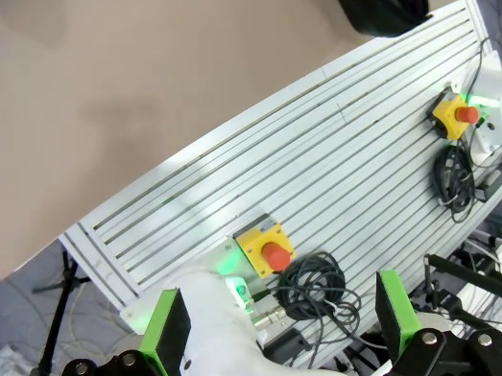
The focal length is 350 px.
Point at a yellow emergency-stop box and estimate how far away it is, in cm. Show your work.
Position in the image: (262, 232)
Opposite edges: (246, 257), (284, 232)
Span in the image = √((284 - 246)² + (257 - 232)²) = 45 px
Actual span ≈ 7.4 cm
Depth = focal length × actual span / span in the image = 350 × 7.4 / 45 = 57.6 cm
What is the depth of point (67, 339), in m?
1.23
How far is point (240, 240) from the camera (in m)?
0.57
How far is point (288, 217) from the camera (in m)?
0.63
